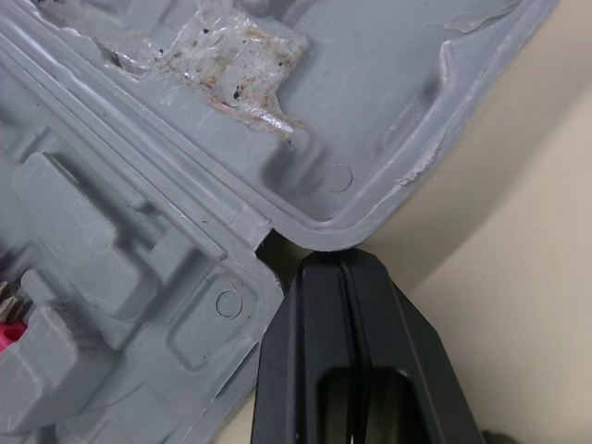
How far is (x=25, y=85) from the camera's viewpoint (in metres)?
0.125

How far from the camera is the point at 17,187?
0.118 m

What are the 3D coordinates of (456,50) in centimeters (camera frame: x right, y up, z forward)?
(3.6, 4.0, 8.3)

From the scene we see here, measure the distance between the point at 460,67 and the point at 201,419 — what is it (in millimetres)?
107

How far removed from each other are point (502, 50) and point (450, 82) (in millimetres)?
12

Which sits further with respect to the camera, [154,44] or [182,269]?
[154,44]

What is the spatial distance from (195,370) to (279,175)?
58 mm

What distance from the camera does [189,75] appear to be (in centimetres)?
11.3

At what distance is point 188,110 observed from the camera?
0.104 metres

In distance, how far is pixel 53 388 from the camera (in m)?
0.099

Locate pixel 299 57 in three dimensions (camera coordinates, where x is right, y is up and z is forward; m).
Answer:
(0.000, 0.049, 0.107)

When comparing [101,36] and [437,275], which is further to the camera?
[101,36]

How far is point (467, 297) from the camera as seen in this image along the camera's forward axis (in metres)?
0.091

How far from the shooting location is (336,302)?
0.068 m

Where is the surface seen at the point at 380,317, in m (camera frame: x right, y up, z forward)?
(0.015, -0.016, 0.064)

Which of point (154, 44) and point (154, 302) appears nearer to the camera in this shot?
point (154, 302)

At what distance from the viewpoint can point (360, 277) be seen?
0.245 ft

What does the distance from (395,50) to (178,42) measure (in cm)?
7.0

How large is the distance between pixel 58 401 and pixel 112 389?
1.4 centimetres

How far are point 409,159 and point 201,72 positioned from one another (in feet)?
0.236

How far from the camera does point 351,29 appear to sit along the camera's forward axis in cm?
10.6
